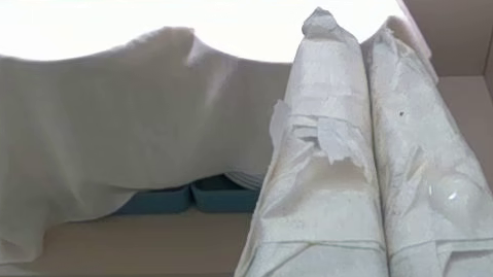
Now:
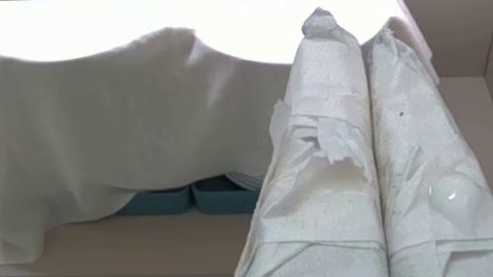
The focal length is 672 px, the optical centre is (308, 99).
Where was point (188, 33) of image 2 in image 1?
[187, 32]
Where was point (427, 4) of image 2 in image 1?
[426, 3]
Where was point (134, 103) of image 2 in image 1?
[133, 102]
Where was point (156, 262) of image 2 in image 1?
[156, 261]
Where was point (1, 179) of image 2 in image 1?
[1, 178]
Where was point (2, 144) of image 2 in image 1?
[2, 143]
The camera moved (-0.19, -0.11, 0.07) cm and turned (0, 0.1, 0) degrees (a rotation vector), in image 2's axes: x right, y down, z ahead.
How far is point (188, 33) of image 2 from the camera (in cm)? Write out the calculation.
In image 1: (187, 32)
Lens distortion: small
Without the rotation = (187, 32) rotated by (0, -0.1, 0) degrees = (186, 32)
Disparity in x = 186 − 188 = -2 px, too small to triangulate
Estimated depth ≈ 73.0 cm
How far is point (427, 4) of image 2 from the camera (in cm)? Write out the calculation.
In image 1: (426, 3)
Lens distortion: small
Without the rotation = (426, 3) rotated by (0, -0.1, 0) degrees = (425, 3)
Disparity in x = 425 − 427 = -2 px, too small to triangulate
Estimated depth ≈ 100.6 cm
